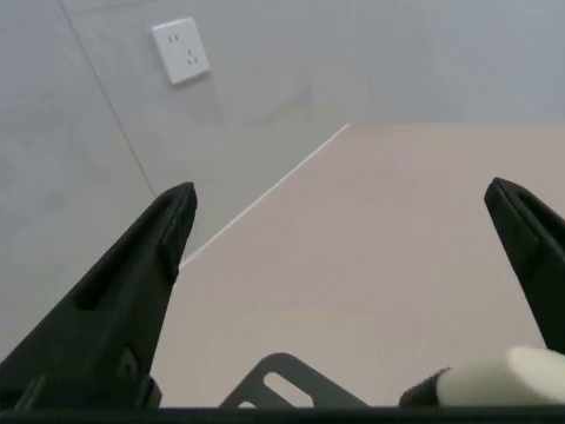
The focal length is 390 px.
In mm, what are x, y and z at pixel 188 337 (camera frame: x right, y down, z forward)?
(-124, 168, 528)

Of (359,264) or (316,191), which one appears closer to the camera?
(359,264)

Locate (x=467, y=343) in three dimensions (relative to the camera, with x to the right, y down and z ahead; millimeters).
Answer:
(201, 143, 401)

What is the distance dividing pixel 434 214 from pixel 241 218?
0.376m

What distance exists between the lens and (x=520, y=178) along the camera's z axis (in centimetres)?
67.4

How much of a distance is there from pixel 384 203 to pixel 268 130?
31.2cm

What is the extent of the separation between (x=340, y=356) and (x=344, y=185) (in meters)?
0.452

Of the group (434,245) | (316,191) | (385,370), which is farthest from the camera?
(316,191)

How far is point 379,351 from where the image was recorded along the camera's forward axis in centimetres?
42.4

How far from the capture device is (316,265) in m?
0.596

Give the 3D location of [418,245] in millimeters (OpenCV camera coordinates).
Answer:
(207, 52, 573)

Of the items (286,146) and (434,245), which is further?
(286,146)

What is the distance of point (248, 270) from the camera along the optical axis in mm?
630

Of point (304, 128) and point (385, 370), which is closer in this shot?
point (385, 370)

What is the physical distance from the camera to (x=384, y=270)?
1.781 feet

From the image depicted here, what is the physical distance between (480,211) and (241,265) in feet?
1.325

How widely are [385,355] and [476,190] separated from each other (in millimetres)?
403

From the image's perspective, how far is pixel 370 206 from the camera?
28.25 inches

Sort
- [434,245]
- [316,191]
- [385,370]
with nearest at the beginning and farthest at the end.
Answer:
1. [385,370]
2. [434,245]
3. [316,191]

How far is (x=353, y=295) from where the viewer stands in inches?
20.27

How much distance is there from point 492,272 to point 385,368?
0.204 meters

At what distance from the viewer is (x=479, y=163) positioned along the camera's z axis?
763 millimetres

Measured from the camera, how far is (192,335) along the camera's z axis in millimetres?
530
